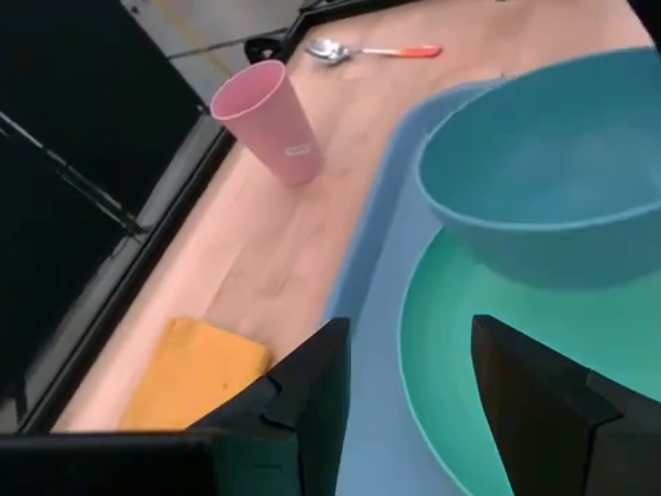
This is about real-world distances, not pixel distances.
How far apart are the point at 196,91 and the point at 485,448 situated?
9.868 ft

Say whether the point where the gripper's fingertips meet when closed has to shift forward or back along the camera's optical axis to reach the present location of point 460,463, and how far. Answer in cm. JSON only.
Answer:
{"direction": "forward", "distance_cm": 12.0}

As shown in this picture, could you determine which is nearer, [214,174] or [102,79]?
[214,174]

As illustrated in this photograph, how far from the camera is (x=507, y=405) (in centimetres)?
8.2

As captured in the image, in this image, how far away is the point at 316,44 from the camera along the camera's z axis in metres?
0.620

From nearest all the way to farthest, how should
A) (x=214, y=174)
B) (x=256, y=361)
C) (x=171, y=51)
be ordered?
(x=256, y=361) < (x=214, y=174) < (x=171, y=51)

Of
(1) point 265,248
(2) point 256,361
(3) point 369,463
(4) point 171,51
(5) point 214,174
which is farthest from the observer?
(4) point 171,51

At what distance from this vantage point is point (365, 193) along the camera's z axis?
43.1cm

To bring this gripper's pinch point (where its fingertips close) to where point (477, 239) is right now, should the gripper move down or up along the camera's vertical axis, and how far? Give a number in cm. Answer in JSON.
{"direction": "up", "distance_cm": 2.4}

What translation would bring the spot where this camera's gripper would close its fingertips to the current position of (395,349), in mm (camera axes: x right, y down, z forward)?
(28, 52, 206)

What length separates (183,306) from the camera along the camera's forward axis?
0.455 metres

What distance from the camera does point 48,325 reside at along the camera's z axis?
212.9 centimetres

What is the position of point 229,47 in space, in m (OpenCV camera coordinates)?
(-0.743, -1.486, 3.375)

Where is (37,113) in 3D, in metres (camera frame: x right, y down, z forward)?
(-1.283, -0.591, 2.059)

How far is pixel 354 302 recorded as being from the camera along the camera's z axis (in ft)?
1.138

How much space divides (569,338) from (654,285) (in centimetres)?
5.8

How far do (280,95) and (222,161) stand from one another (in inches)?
8.13

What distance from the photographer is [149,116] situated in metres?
2.540

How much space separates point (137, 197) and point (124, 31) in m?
0.862

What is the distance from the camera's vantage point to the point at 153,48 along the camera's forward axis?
2560 mm

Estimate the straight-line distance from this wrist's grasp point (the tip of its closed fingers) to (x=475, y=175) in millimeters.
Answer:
158

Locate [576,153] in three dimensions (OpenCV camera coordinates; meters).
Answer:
(0.137, -0.053, 0.237)

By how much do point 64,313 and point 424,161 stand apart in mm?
2377

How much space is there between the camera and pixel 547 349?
0.266ft

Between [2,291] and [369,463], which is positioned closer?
[369,463]

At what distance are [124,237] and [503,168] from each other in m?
2.469

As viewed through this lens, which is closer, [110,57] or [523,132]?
[523,132]
